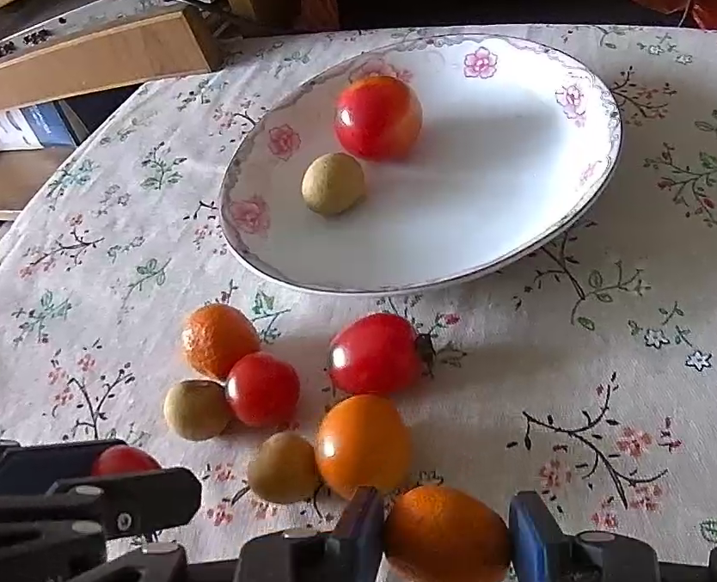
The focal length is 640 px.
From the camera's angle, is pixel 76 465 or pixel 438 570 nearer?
pixel 438 570

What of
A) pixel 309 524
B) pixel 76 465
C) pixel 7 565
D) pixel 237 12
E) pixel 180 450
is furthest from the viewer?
pixel 237 12

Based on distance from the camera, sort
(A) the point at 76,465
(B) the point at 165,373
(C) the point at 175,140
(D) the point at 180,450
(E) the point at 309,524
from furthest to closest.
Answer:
(C) the point at 175,140, (B) the point at 165,373, (D) the point at 180,450, (E) the point at 309,524, (A) the point at 76,465

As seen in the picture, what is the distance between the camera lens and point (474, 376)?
0.234m

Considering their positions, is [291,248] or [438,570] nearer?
[438,570]

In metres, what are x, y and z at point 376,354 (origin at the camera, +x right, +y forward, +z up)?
(0.006, 0.227, -0.023)

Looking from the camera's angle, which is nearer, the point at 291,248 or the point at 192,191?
the point at 291,248

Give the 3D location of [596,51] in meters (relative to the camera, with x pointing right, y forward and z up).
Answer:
(0.136, 0.343, 0.146)

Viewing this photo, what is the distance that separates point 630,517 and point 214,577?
5.72 inches

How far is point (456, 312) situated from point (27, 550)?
0.186 m

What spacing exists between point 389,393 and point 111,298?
0.175m

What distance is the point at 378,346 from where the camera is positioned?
0.745 ft

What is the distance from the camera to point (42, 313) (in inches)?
13.18

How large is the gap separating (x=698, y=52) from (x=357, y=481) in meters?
0.304

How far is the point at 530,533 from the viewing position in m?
0.107

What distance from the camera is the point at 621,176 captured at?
0.902ft

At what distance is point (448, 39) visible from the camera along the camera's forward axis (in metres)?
0.333

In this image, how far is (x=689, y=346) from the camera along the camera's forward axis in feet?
0.691

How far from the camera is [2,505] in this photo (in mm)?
130

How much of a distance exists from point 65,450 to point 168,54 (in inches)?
14.25

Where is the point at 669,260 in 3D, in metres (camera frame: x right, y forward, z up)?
(0.124, 0.237, 0.014)

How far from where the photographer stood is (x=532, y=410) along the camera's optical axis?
218mm

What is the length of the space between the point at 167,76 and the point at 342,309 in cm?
31.7
